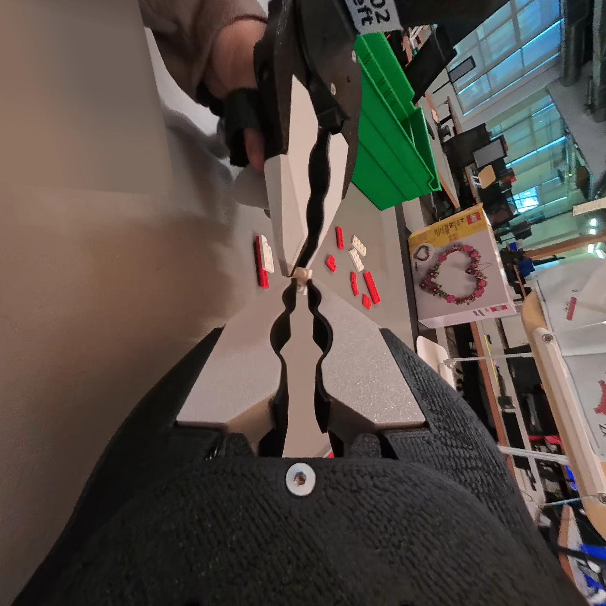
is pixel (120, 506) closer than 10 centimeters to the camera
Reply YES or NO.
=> YES.
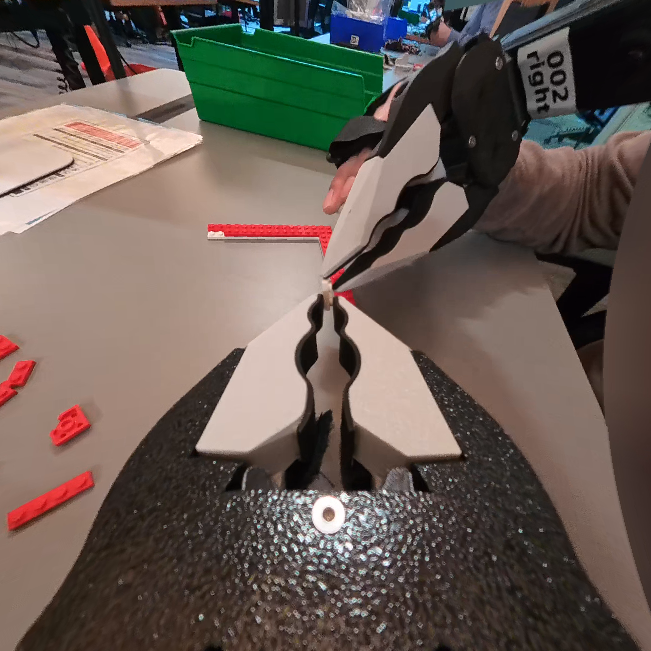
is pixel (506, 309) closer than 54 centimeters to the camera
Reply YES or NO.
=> YES.
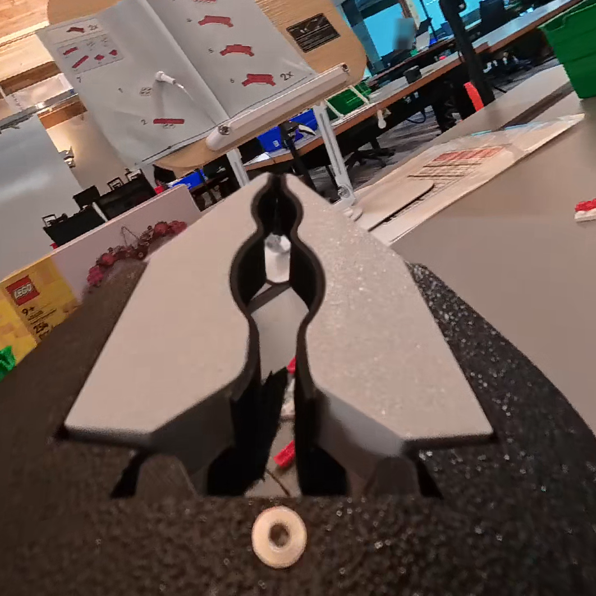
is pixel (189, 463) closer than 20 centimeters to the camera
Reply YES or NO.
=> YES.
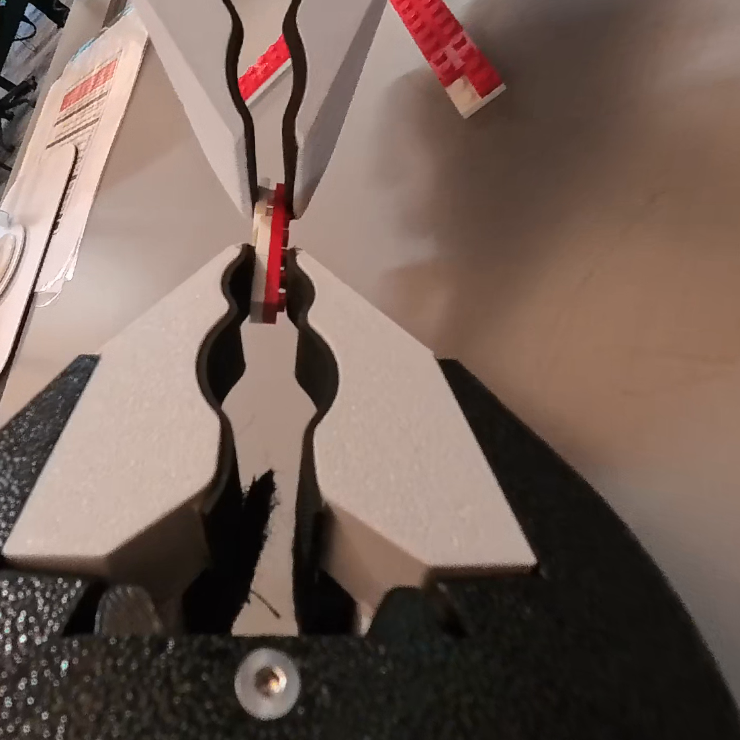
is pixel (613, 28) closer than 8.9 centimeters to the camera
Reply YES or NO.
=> NO.
